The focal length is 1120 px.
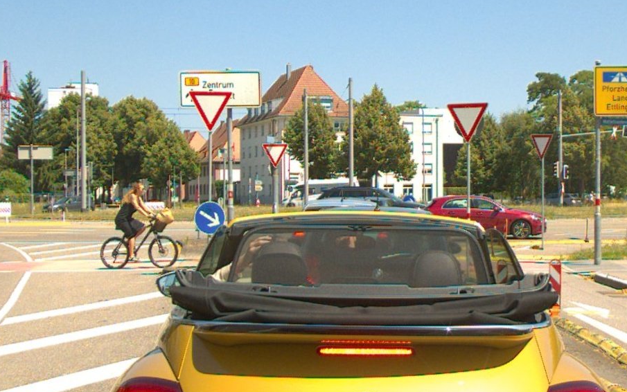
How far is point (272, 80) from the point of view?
25.5 meters

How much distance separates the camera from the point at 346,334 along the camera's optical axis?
3.45 m

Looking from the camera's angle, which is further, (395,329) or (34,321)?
(34,321)

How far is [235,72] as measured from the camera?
25552mm

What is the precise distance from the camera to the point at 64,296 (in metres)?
18.0

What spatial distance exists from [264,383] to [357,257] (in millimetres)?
1320

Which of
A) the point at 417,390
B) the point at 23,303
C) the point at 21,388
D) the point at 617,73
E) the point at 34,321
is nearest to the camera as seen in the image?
the point at 417,390

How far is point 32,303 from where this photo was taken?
16.9 metres

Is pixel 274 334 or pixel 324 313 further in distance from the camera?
pixel 324 313

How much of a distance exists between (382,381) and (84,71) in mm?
69875

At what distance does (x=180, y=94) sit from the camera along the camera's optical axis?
82.3ft

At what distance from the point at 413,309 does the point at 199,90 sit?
2216cm

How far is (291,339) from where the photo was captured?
11.1 ft

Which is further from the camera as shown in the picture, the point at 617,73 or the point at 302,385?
the point at 617,73

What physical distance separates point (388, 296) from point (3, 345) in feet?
30.0

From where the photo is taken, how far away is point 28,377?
9821 mm

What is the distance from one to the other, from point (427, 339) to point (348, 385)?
272 mm

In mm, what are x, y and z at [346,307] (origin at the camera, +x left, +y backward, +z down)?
(-106, -3636, 347)

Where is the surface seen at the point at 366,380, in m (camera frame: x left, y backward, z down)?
(-0.16, -3.36, 0.53)

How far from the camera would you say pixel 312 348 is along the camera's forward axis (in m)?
3.42

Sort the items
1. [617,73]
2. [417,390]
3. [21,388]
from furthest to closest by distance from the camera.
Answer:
[617,73], [21,388], [417,390]

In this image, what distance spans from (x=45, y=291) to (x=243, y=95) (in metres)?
8.09

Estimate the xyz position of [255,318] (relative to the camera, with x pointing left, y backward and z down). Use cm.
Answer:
(19, -361, 38)
